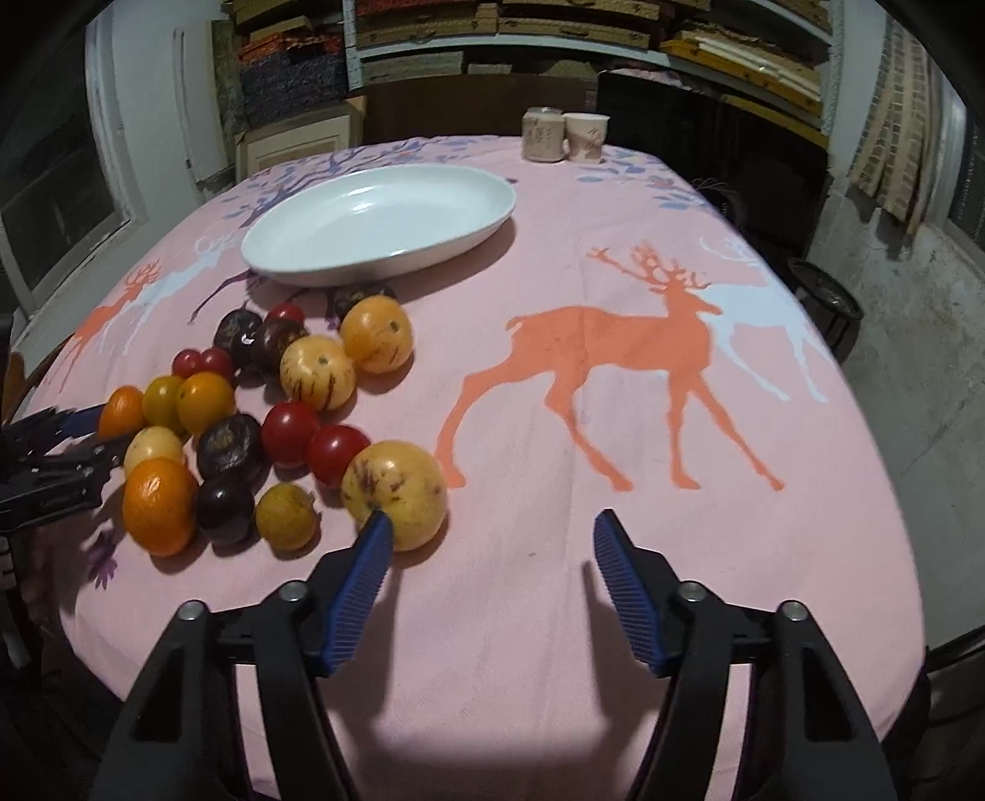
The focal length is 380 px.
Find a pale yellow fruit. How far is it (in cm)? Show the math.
Position in the image: (394, 477)
Endpoints: (351, 463), (443, 520)
Size in the image = √((443 - 351)² + (520 - 463)²) = 108 px
Actual size ≈ 3.9 cm
Distance from the camera = focal length × actual size / size in the image = 380 × 3.9 / 108 = 13.7 cm
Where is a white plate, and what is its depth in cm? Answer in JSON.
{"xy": [377, 223], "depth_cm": 32.4}
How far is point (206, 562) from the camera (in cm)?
13.1
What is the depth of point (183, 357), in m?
0.18
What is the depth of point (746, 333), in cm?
22.7
